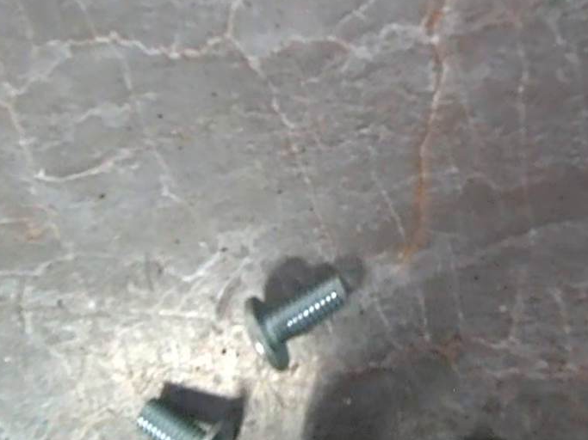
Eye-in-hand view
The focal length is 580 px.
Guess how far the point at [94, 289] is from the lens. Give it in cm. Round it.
11 centimetres

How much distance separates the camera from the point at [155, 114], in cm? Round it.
10 centimetres

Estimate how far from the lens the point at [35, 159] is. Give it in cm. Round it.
11 centimetres

